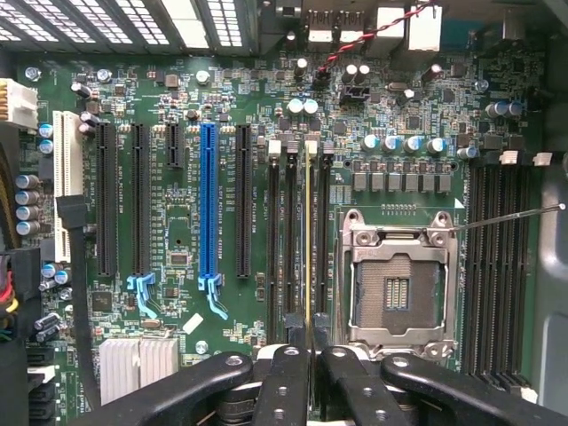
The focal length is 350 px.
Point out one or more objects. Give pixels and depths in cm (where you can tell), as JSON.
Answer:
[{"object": "open CPU socket", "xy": [397, 287], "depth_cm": 21.9}, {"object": "ram", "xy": [308, 230]}]

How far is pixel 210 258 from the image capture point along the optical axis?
207 mm

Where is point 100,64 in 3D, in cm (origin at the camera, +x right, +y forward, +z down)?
(-11.0, 20.9, -9.3)

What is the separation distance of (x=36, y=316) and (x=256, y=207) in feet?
0.488

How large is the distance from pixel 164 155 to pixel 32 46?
9.6cm

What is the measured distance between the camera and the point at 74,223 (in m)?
0.193

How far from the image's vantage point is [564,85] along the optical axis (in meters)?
0.206

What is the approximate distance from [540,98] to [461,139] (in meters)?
0.055

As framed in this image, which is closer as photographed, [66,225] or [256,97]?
[66,225]

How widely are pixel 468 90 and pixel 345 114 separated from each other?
0.079 m

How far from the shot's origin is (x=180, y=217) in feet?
0.705

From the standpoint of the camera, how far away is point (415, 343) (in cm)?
21.7

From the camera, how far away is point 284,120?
0.213 meters

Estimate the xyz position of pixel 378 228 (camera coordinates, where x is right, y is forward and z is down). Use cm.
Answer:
(5.9, 21.5, 0.7)

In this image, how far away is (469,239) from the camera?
0.220m

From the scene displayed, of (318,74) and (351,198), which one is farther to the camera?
(351,198)

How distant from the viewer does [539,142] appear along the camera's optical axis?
22.0 centimetres
